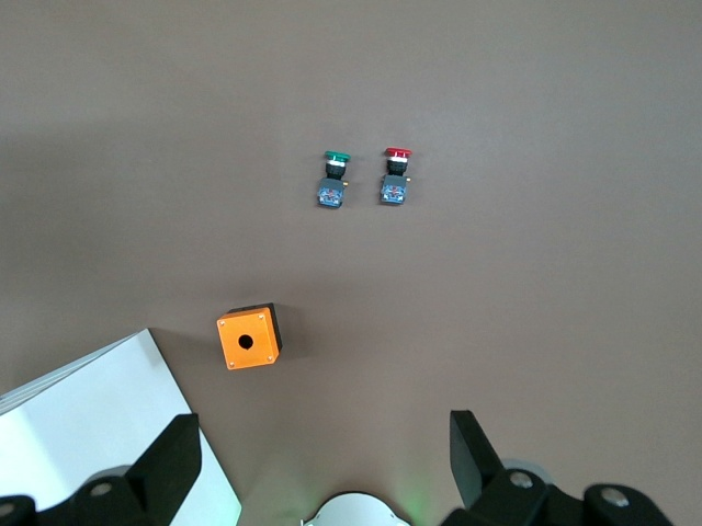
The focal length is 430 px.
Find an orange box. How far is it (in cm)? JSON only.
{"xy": [249, 334], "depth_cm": 61.4}
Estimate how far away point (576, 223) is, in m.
0.636
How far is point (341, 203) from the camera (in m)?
0.639
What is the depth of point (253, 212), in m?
0.650
